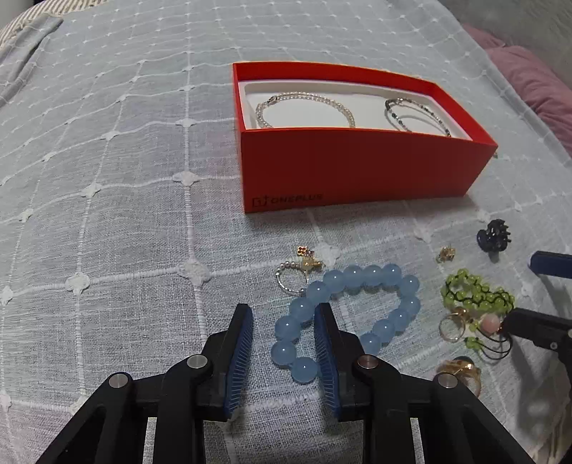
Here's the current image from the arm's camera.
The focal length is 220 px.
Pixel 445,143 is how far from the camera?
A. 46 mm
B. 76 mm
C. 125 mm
C. 125 mm

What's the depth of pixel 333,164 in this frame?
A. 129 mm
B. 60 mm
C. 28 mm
A. 129 mm

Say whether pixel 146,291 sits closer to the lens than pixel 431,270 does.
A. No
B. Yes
B. Yes

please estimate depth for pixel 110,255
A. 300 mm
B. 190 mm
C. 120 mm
C. 120 mm

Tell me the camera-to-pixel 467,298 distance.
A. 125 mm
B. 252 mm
A. 125 mm

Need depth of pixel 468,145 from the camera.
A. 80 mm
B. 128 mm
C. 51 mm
B. 128 mm

